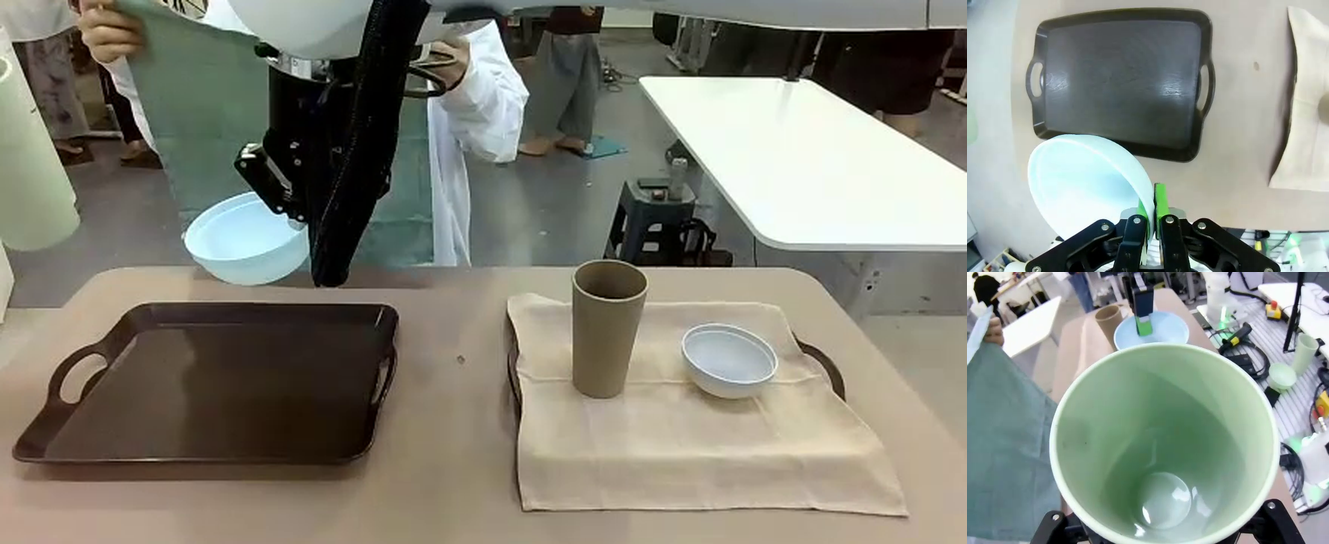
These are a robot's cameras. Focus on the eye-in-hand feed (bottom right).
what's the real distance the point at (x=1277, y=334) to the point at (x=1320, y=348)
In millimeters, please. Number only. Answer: 234
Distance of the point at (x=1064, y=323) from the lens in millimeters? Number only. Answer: 2741
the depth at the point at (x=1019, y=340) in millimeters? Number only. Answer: 1066
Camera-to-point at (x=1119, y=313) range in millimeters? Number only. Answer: 587
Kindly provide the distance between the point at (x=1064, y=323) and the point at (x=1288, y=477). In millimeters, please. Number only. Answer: 3192
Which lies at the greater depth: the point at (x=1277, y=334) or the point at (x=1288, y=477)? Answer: point at (x=1277, y=334)
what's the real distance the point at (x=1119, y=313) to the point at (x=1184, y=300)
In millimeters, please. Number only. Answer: 2127
